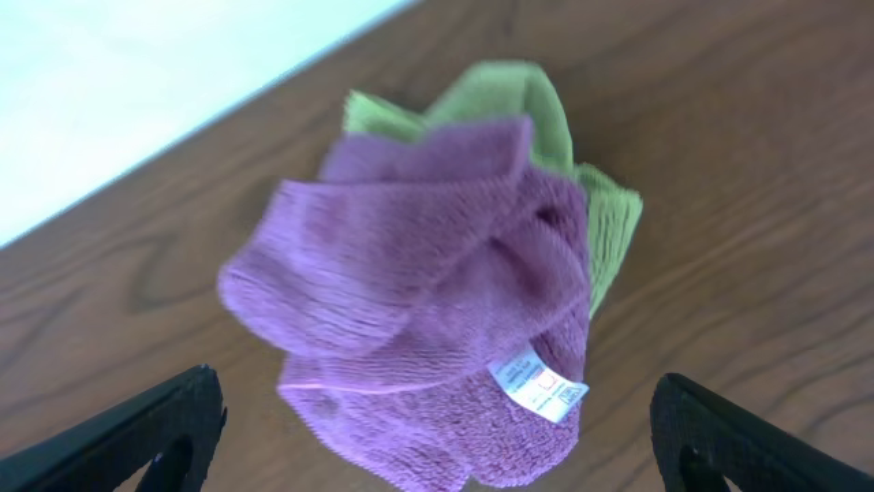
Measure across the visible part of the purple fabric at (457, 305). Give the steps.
Real size ≈ 15.5 cm
Endpoints: (245, 323), (589, 295)
Size in the image = √((589 - 245)² + (323 - 295)²) = 345 px
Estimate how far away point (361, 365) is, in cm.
19.1
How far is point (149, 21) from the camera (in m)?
0.248
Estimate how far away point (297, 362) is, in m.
0.222
